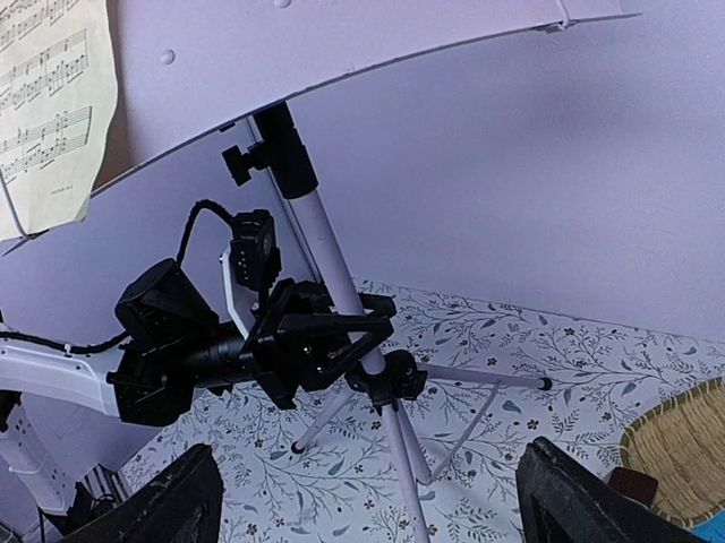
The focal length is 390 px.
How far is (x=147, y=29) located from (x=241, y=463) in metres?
0.619

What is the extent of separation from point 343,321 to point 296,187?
0.325ft

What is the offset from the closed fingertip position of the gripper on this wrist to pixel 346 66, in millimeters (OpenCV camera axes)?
(-10, -143, 62)

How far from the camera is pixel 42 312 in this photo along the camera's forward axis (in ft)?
1.779

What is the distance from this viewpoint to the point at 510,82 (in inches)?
17.98

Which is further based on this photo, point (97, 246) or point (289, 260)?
point (289, 260)

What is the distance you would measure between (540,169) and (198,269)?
694 millimetres

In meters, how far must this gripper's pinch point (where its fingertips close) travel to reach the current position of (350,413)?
0.540

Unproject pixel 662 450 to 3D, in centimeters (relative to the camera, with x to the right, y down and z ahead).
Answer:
(37.1, 22.6, 34.4)

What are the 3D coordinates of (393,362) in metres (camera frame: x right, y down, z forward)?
(0.025, 0.078, 0.318)

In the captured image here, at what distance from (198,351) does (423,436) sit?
0.357 meters

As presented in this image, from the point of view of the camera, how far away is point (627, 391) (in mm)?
447

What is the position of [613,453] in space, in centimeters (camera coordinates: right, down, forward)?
(31.9, 23.5, 38.5)

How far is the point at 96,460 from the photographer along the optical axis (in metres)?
0.631

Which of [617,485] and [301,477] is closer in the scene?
[617,485]

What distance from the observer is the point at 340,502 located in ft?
1.520

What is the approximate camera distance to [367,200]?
30.51 inches

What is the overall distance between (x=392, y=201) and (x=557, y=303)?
1.186 ft

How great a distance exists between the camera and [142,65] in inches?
6.16

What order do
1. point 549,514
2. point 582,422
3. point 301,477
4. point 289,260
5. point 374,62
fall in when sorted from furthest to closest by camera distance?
1. point 289,260
2. point 301,477
3. point 582,422
4. point 374,62
5. point 549,514

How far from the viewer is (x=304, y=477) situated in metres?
0.516

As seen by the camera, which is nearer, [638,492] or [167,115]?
[167,115]

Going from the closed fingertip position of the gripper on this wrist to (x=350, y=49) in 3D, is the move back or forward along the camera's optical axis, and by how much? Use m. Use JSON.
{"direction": "forward", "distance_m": 0.060}

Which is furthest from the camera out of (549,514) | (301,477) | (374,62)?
(301,477)

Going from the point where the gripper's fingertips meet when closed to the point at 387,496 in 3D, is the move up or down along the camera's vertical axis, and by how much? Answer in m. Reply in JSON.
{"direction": "down", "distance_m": 0.249}

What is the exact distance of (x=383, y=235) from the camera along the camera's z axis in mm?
807

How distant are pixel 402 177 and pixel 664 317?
1.691 ft
